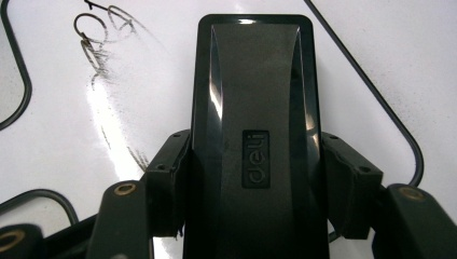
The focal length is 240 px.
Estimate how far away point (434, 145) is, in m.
0.12
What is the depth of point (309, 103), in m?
0.08
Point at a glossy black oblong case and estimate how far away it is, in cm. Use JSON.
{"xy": [255, 210], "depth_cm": 7.2}
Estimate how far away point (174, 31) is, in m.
0.13
